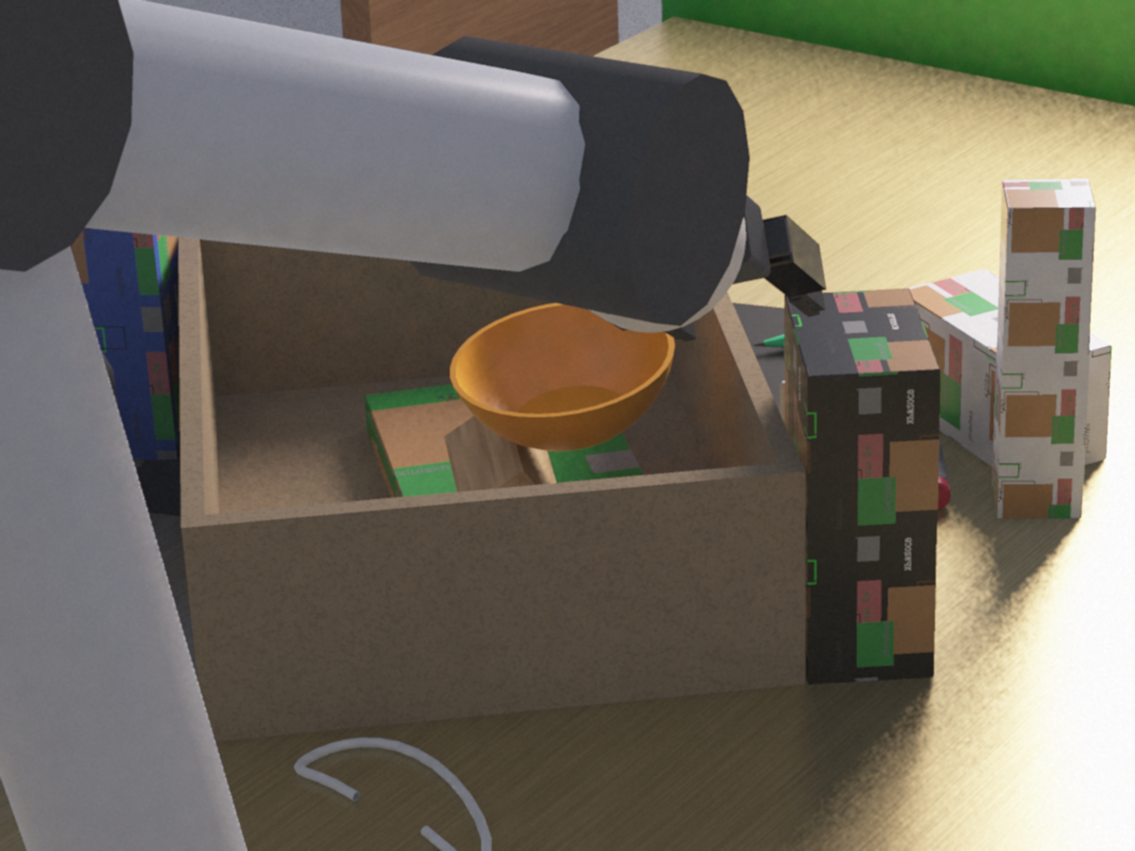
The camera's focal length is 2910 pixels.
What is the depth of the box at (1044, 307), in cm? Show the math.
Physical size ≈ 19.0 cm
Endpoints: (1038, 518), (1049, 179)
Size in pixels = √((1049 - 1038)² + (518 - 179)²) = 339 px
Depth = focal length · physical size / size in pixels = 2910 · 19.0 / 339 = 163.1 cm
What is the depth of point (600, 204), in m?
0.991
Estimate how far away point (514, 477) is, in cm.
151.1
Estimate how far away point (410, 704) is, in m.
1.437
